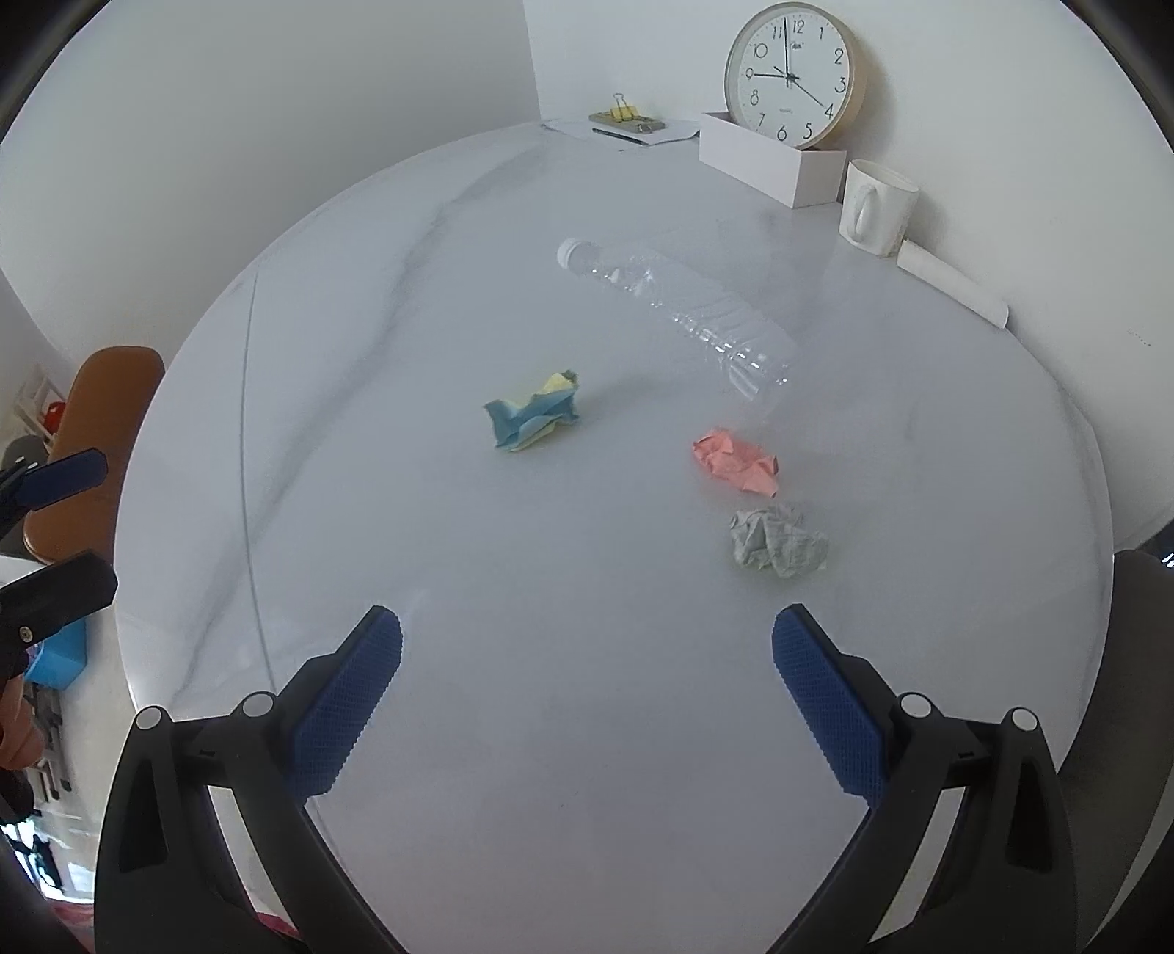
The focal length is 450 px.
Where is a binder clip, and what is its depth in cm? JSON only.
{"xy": [623, 122], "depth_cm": 65.8}
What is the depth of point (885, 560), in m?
0.24
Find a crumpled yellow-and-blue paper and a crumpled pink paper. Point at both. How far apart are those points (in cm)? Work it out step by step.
Crumpled yellow-and-blue paper: at (533, 413), depth ≈ 28.5 cm
Crumpled pink paper: at (737, 461), depth ≈ 25.6 cm
Difference in the image plane ≈ 12.6 cm
Depth difference = 28.5 − 25.6 = 2.9 cm
Total distance = √(difference in the image plane² + depth difference²) = √(12.6² + 2.9²) = 12.9 cm
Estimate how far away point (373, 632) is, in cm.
9.3
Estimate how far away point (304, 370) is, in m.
0.38
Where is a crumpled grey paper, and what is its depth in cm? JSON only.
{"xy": [777, 541], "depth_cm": 22.5}
